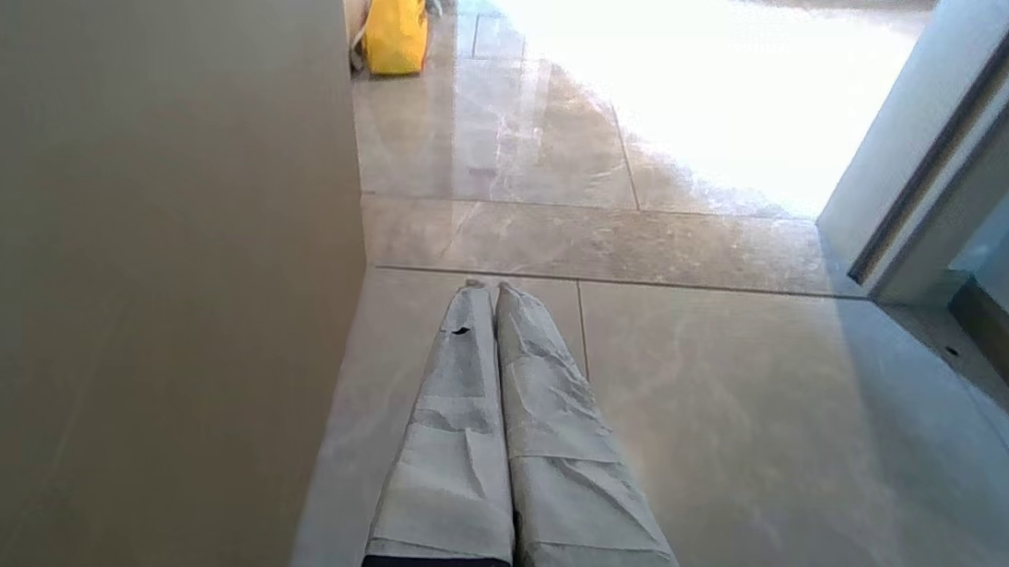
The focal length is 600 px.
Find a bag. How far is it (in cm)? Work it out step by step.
Pixel: (395, 26)
Edges: (364, 34), (427, 34)
Size in the image = 427 - 364 = 63 px
Real size ~ 18.5 cm
Distance = focal length * real size / size in the image = 600 * 18.5 / 63 = 176.2 cm
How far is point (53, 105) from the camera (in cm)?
28.8
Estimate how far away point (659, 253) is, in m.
1.202
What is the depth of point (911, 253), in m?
1.028
